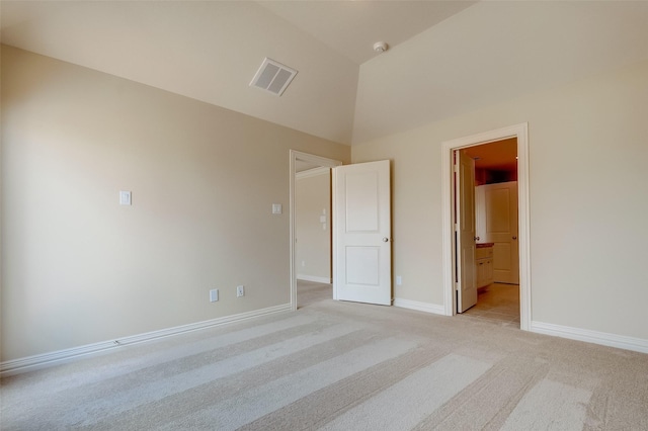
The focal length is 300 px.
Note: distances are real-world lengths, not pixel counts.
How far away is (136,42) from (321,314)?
10.8 ft

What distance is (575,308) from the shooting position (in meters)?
2.78

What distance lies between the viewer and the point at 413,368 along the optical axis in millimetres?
2201

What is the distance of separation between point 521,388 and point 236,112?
3572 millimetres

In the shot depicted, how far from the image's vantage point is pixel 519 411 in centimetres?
169

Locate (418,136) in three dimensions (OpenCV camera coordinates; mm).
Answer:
(1251, -1050, 4004)

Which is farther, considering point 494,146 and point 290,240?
point 494,146

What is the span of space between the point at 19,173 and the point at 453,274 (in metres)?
4.22

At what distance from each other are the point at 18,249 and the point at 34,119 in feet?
3.26

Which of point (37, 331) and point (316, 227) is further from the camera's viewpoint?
point (316, 227)

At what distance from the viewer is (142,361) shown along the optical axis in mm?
2391

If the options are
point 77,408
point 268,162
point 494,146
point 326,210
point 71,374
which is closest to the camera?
point 77,408

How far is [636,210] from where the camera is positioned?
251 centimetres

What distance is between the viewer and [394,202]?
4238 millimetres

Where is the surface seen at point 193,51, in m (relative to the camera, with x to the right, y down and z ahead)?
(-1.18, -1.49, 2.75)

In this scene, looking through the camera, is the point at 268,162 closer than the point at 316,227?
Yes

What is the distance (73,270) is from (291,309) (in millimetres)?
2303

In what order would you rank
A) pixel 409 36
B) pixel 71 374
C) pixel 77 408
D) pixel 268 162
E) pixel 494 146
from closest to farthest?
pixel 77 408 → pixel 71 374 → pixel 409 36 → pixel 268 162 → pixel 494 146

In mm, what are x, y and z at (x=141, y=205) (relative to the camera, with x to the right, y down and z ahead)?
(-1705, -90, 2826)

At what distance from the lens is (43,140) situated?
236 centimetres

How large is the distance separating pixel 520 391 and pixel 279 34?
3363mm

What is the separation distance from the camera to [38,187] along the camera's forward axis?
2340mm

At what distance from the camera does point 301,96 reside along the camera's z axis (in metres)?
3.60
